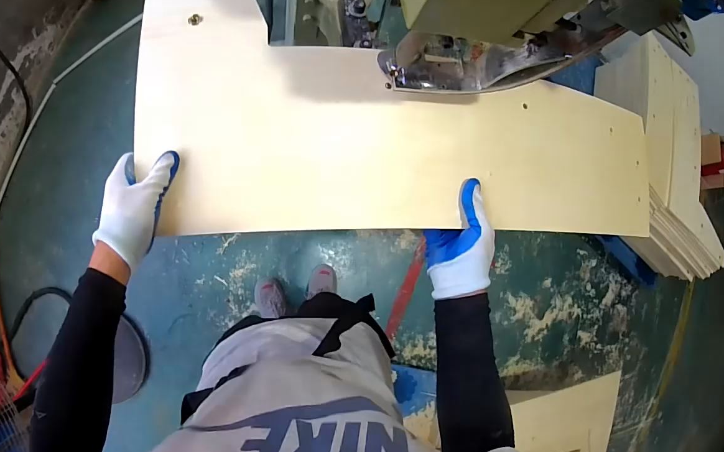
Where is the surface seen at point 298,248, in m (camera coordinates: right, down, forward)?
(-0.236, 0.083, 1.394)

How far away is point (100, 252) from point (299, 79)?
0.948 feet

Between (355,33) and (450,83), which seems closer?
(450,83)

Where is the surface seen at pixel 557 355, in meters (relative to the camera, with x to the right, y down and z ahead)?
(0.984, 0.578, 1.616)

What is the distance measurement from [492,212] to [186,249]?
1162 mm

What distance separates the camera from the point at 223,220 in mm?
404

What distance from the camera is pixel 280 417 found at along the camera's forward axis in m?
0.291

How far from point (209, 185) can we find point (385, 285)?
3.779 feet

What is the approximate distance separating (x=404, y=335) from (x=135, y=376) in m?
1.065

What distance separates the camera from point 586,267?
1.665m

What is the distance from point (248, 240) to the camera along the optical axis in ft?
4.511

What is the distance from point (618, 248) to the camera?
61.70 inches

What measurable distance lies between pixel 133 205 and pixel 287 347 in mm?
305

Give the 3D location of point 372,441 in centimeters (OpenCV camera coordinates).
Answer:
(1.4, 17.5, 27.8)

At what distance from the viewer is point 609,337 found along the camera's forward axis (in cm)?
170.9

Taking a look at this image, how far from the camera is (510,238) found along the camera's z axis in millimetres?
1570

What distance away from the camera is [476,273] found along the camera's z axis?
16.95 inches

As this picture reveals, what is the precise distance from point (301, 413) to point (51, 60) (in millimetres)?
1838

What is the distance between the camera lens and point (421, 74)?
0.406 metres
